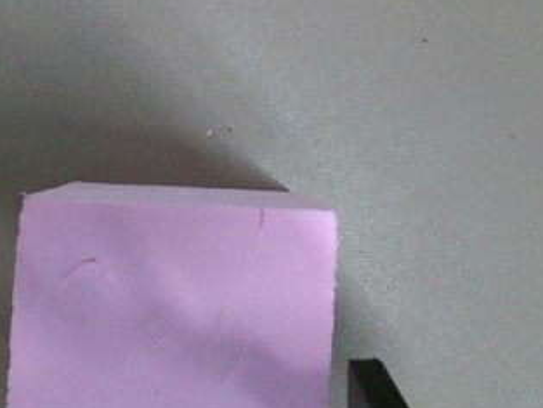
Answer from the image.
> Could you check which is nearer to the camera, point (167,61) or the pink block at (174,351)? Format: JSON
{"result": "pink block at (174,351)"}
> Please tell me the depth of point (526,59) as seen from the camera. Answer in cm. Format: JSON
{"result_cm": 19.9}
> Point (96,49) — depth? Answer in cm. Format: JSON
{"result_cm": 18.1}
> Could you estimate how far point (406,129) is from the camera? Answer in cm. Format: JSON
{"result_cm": 19.5}
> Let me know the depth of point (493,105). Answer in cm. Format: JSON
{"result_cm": 19.8}
